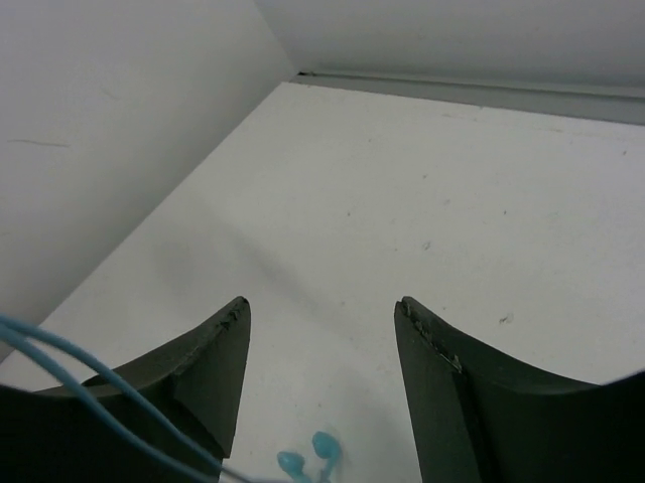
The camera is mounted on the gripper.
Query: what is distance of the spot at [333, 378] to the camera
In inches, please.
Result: 11.5
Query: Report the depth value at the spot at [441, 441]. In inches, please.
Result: 3.6
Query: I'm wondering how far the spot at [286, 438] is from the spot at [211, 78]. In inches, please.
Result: 25.5
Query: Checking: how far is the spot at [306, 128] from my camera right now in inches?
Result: 21.4
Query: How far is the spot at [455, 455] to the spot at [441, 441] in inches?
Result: 0.4
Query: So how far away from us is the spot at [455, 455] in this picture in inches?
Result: 3.3
